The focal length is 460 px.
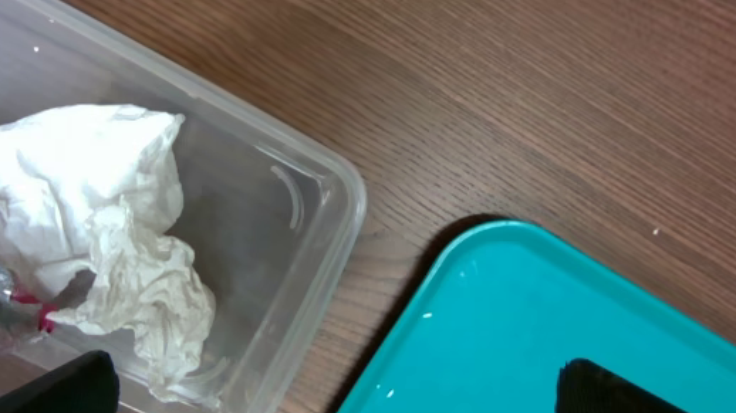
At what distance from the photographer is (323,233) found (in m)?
0.278

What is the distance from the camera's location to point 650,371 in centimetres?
31.1

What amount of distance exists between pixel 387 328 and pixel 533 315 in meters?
0.093

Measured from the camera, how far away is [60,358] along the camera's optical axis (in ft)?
0.867

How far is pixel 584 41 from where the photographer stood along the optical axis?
293 mm

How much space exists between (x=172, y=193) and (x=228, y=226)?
0.038 meters

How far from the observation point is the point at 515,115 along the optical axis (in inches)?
11.47

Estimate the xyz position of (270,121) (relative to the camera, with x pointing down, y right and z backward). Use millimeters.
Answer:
(-51, -58, -273)

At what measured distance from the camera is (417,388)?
11.55 inches

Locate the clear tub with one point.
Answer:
(296,200)

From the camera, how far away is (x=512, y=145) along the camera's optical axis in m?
0.292

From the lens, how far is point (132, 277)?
0.786 ft

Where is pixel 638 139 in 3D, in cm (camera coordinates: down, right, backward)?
(-4.2, 17.1, -30.2)

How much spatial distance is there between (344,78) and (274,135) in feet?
0.179

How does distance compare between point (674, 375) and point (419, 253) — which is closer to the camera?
point (419, 253)

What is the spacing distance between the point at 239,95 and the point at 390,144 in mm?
95

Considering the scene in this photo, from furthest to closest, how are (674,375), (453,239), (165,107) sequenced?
(674,375)
(453,239)
(165,107)
